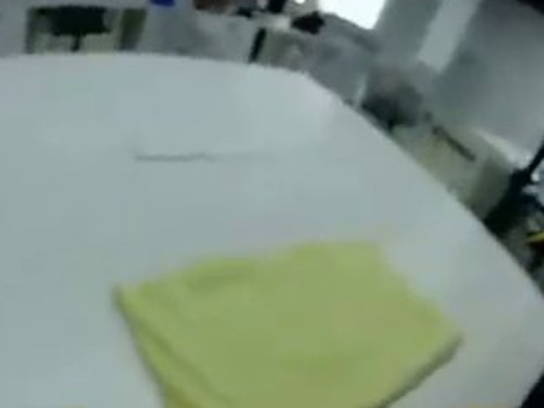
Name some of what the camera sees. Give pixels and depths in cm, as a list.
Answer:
- folded yellow garment (281, 347): 33.3 cm

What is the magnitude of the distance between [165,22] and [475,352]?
7.501 ft

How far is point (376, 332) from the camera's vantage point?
1.287ft

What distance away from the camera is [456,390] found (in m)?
0.357

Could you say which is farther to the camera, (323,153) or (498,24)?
(498,24)

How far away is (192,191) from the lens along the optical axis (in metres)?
0.500

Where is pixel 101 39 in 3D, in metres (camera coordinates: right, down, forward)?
(-1.548, -1.595, 2.866)

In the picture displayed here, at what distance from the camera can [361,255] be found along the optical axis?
501mm

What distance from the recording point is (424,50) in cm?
389.2

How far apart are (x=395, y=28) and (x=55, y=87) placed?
14.848 ft

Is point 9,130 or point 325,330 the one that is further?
point 9,130

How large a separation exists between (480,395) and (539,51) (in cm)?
507.0

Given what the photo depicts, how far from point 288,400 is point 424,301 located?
27.7cm

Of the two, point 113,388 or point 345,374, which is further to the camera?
point 345,374

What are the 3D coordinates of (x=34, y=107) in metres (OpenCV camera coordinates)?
(-0.440, -0.201, 0.562)

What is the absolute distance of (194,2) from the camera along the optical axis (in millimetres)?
2068

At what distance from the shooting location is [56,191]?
40.8 centimetres

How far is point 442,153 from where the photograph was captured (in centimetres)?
417.5
